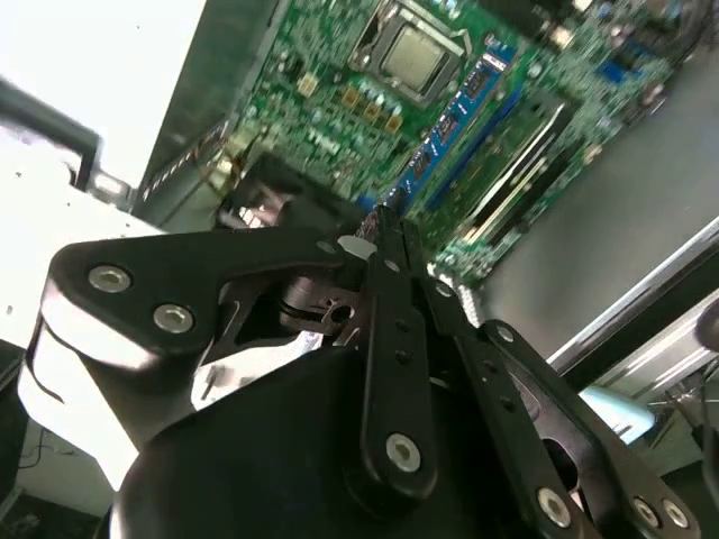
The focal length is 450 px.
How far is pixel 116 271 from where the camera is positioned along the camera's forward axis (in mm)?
76

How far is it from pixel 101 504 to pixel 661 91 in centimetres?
257.1

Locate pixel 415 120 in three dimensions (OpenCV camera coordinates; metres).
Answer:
(0.042, -0.108, 0.329)

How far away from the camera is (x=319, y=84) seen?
320mm

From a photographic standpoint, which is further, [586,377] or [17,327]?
[17,327]

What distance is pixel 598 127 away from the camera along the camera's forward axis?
12.69 inches

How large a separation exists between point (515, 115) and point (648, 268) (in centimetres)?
13.4

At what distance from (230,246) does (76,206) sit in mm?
154

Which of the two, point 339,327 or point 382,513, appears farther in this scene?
point 339,327

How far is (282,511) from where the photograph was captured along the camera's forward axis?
0.189 feet

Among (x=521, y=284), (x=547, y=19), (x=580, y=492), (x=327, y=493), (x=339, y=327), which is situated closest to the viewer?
(x=327, y=493)

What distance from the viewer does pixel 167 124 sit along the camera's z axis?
0.207 m

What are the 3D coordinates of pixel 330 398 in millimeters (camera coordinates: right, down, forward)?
(-5, 23, 79)

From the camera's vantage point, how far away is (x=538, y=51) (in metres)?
0.299

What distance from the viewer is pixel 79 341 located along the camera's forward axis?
0.232 feet

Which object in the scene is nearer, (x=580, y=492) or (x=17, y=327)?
(x=580, y=492)

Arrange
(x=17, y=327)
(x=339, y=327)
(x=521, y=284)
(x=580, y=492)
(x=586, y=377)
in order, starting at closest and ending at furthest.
1. (x=580, y=492)
2. (x=339, y=327)
3. (x=586, y=377)
4. (x=521, y=284)
5. (x=17, y=327)

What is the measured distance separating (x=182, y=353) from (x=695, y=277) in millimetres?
232

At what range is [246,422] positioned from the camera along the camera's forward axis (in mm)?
67

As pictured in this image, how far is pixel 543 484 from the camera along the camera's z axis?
72 millimetres

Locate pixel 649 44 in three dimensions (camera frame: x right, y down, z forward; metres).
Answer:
(0.192, -0.146, 0.289)

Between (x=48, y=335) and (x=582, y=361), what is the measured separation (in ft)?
0.799

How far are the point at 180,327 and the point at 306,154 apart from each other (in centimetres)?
29.4
